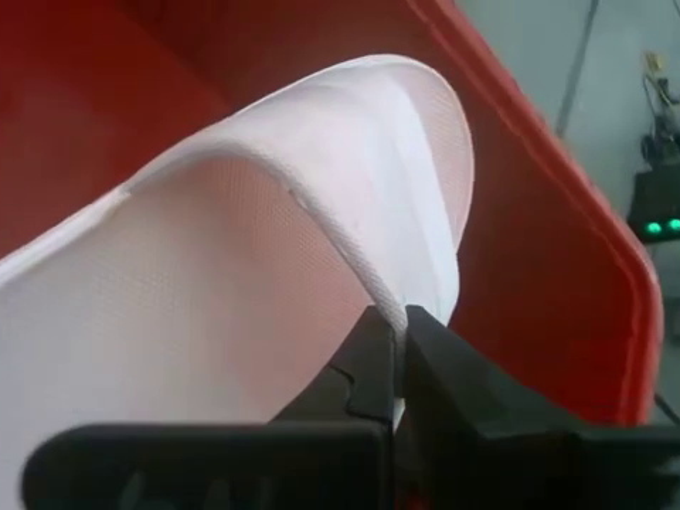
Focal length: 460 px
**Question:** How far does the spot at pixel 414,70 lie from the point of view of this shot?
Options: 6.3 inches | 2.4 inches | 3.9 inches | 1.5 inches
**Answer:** 6.3 inches

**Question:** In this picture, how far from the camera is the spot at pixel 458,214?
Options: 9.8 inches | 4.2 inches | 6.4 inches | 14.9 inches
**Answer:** 6.4 inches

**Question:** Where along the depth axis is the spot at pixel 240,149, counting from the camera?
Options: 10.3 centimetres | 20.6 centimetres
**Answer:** 10.3 centimetres

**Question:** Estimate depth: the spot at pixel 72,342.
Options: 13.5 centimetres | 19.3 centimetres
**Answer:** 13.5 centimetres

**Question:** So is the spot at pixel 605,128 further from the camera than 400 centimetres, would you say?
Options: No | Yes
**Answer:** No

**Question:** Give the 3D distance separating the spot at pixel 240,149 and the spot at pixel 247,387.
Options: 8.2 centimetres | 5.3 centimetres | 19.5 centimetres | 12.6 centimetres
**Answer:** 8.2 centimetres

